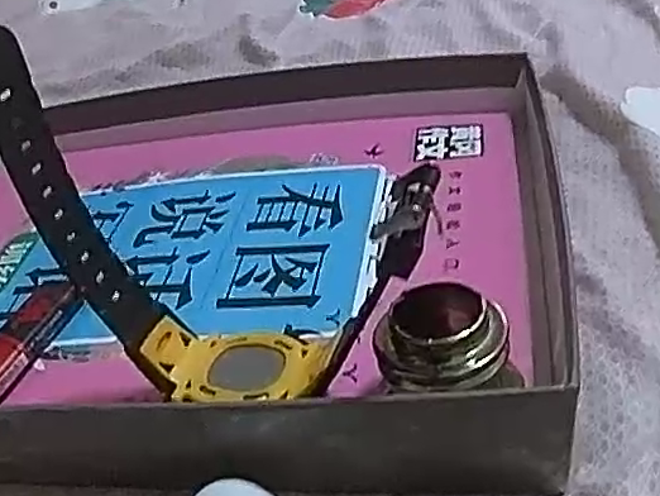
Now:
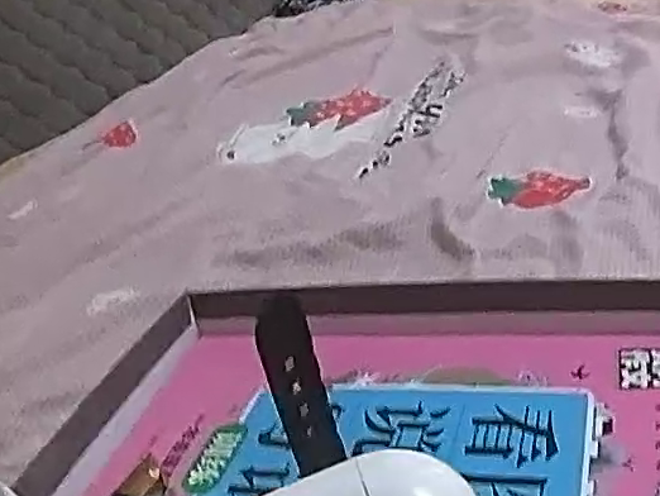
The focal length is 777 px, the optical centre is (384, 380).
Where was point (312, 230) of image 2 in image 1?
[122, 58]
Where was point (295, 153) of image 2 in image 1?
out of view
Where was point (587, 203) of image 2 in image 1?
[400, 9]
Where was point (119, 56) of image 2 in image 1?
out of view
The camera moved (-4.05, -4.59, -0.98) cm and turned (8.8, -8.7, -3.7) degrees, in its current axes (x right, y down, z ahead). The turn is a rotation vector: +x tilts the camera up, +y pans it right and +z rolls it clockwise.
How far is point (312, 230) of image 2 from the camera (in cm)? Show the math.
Same point in image 1: (122, 58)
Lens distortion: too large to triangulate
Depth ≈ 53.3 cm
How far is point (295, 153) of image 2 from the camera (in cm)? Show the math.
Same point in image 1: out of view, so can't triangulate
Depth ≈ 65.3 cm
